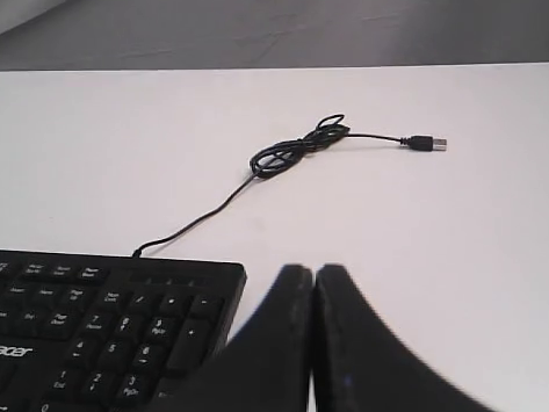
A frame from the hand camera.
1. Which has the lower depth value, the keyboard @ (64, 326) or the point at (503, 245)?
That's the keyboard @ (64, 326).
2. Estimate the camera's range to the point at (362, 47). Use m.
Roughly 1.134 meters.
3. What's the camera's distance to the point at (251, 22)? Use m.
Close to 1.141 meters.
